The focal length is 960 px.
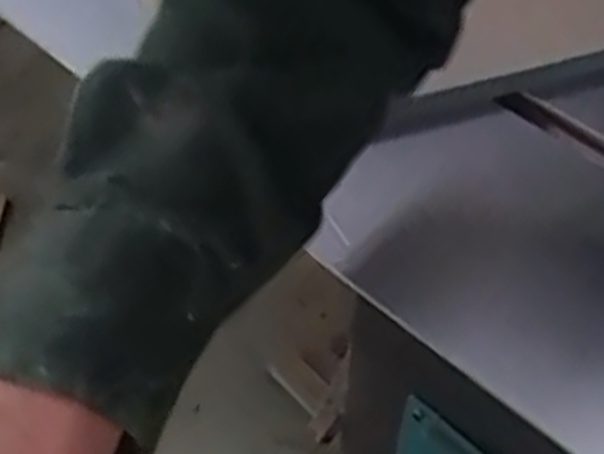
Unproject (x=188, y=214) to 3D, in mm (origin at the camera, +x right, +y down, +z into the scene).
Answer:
(-35, -4, 298)

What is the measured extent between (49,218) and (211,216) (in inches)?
2.00

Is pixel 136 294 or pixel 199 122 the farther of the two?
pixel 199 122

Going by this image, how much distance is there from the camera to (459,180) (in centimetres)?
51.7

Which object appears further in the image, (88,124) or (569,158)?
(569,158)

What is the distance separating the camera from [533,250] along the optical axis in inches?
19.10

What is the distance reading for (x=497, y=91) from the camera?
55.7 centimetres

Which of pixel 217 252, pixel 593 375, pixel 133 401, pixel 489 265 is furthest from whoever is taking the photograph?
pixel 489 265

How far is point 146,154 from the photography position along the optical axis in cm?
31.1

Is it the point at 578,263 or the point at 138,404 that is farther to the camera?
the point at 578,263

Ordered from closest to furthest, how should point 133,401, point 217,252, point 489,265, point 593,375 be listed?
point 133,401
point 217,252
point 593,375
point 489,265

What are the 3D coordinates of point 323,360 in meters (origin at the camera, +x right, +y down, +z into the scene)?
(0.021, 0.131, 0.933)

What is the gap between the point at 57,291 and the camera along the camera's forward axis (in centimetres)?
27.9

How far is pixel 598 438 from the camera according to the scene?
426mm

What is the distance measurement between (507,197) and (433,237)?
4.6 cm

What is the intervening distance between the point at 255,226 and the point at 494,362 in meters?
0.176

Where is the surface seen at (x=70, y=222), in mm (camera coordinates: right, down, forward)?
(-72, -1, 297)

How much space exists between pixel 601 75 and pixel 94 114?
1.178 ft

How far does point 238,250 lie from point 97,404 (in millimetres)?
73

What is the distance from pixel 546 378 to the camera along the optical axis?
0.441 metres

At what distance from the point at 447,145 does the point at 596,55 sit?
0.371 feet

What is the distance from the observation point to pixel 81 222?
296 millimetres

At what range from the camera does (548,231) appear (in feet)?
1.613
